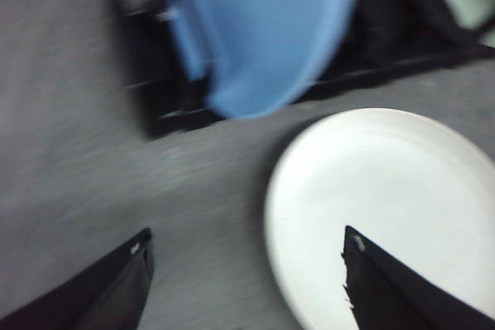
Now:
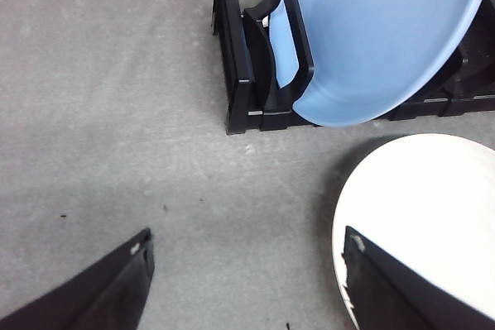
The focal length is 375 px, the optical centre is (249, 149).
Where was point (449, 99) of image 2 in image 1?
[370, 70]
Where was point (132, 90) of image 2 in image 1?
[32, 110]
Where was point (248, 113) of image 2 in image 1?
[162, 116]
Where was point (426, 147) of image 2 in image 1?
[354, 121]
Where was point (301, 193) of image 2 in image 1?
[235, 189]
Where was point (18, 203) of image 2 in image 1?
out of view
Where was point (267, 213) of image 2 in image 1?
[202, 218]
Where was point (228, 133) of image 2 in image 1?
[147, 140]
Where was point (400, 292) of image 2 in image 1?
on the gripper
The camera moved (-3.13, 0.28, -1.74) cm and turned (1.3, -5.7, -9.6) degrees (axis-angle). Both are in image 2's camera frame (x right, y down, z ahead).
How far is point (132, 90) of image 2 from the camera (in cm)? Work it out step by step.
Same point in image 1: (32, 110)
Lens distortion: small
Without the rotation = (32, 110) rotated by (-1.3, 5.7, 9.6) degrees = (88, 89)
Disparity in x = 88 - 132 = -44 px
Pixels from centre = 88 - 249 = -161 px
Depth = (focal length * move right - pixels from centre * move ahead) / disparity = (375 * (-3.13) - (-161) * (-1.74)) / (-44) = (-1173.75 - 280.14) / (-44) = -1453.89 / (-44) = 33.0 cm
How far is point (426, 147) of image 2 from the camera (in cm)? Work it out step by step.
Same point in image 1: (354, 121)
Lens distortion: small
Without the rotation = (354, 121) rotated by (-1.3, 5.7, 9.6) degrees = (398, 150)
Disparity in x = 398 - 426 = -28 px
Pixels from centre = 398 - 249 = 149 px
Depth = (focal length * move right - pixels from centre * move ahead) / disparity = (375 * (-3.13) - 149 * (-1.74)) / (-28) = (-1173.75 - (-259.26)) / (-28) = -914.49 / (-28) = 32.7 cm
